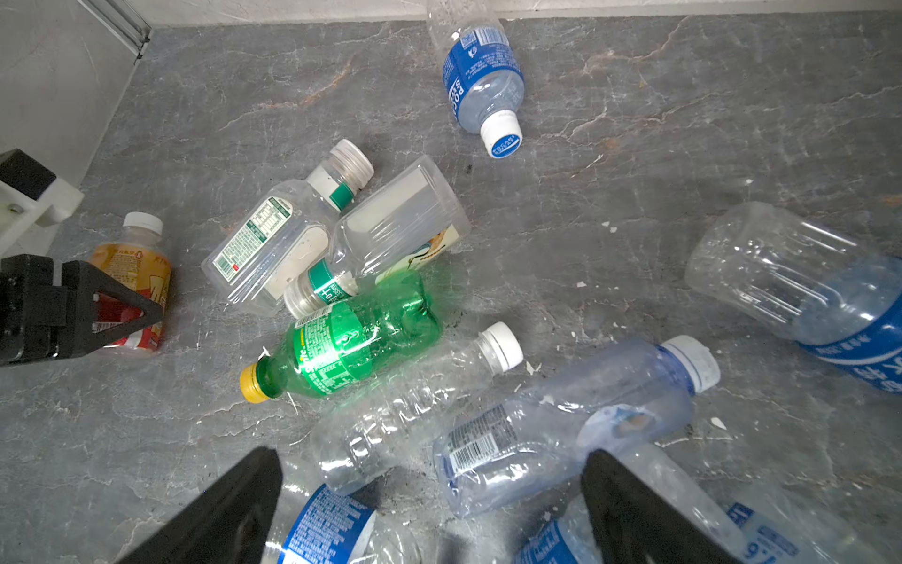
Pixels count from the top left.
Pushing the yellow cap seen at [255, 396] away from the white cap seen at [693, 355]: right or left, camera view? left
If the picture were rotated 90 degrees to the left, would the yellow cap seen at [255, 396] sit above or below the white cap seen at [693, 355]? below
